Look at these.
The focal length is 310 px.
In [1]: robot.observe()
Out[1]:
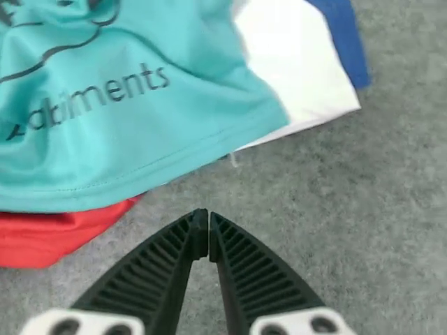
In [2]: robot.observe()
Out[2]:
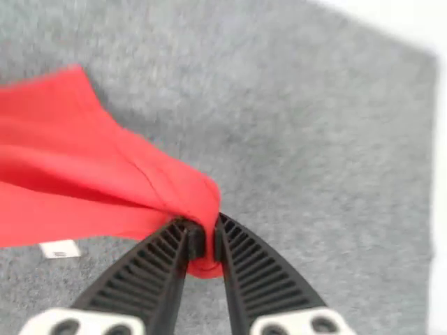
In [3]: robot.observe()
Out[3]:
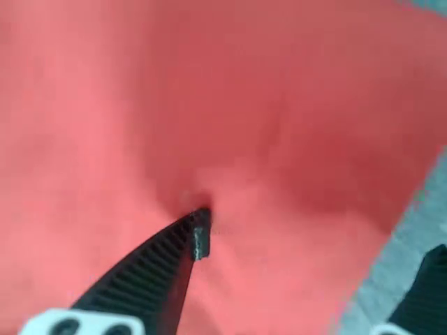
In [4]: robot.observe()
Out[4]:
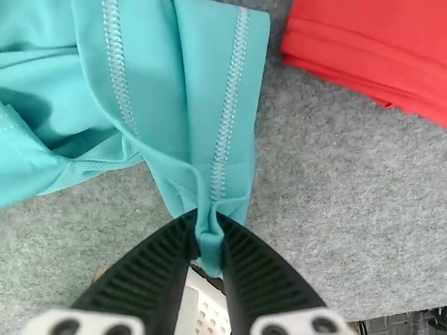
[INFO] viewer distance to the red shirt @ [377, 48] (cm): 14.8
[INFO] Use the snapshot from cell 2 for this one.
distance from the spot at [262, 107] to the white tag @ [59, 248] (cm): 25.9
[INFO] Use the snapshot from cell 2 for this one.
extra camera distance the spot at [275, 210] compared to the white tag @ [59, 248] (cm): 8.3
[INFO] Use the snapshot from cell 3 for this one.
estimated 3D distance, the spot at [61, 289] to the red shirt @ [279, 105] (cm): 14.1
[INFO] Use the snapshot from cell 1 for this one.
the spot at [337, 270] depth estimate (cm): 24.1
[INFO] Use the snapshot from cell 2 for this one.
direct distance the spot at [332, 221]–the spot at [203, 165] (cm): 18.0
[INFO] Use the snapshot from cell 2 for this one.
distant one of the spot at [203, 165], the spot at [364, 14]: spot at [364, 14]
